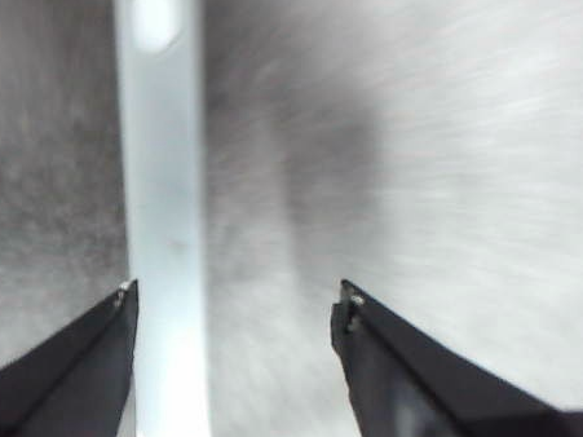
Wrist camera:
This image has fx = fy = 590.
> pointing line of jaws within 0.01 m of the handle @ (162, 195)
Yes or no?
no
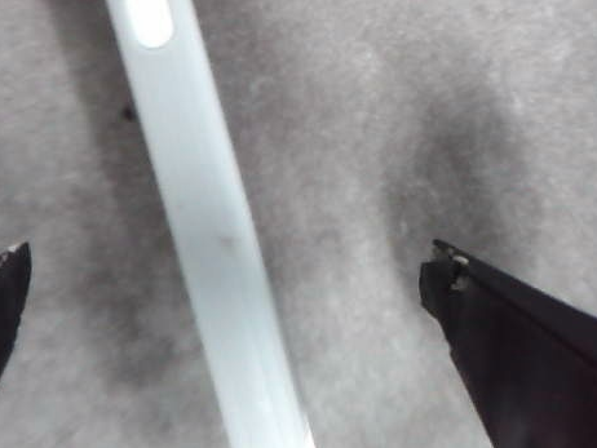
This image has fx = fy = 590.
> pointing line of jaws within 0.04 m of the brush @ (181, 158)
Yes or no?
yes
